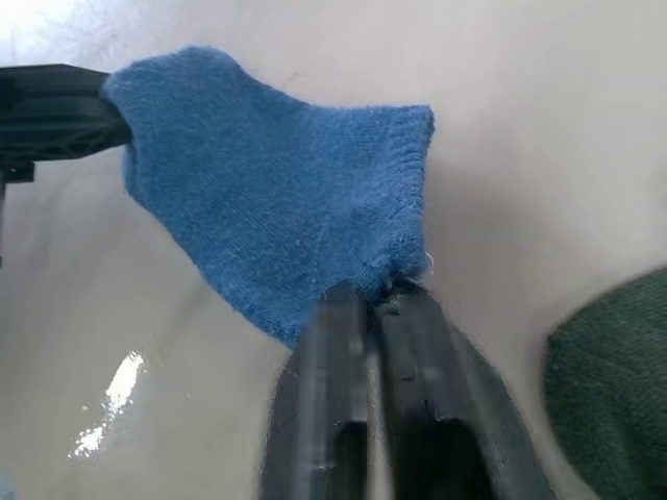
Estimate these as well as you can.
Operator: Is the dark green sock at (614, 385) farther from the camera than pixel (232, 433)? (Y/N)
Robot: N.
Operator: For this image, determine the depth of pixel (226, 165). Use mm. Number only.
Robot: 145
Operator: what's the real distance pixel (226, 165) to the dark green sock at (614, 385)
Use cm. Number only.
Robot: 13.6
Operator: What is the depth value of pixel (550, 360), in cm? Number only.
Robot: 12.1
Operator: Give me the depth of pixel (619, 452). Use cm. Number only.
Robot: 10.5
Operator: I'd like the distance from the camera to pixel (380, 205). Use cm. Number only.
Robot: 10.4
